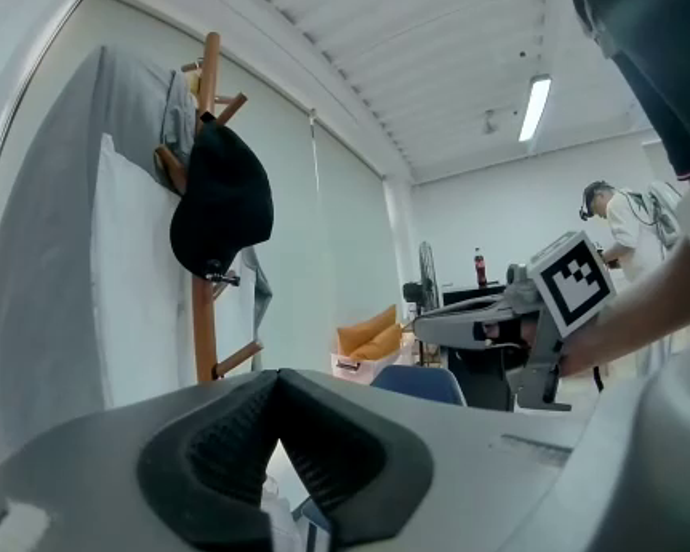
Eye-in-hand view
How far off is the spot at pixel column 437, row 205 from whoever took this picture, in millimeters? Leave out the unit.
3539
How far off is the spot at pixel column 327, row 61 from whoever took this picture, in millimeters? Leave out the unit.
1511
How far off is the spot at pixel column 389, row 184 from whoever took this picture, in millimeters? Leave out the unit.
3200
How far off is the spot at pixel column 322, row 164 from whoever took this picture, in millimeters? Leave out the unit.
1767
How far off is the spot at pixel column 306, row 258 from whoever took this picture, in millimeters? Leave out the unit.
1449
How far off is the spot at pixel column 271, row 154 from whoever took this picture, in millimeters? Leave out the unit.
1243
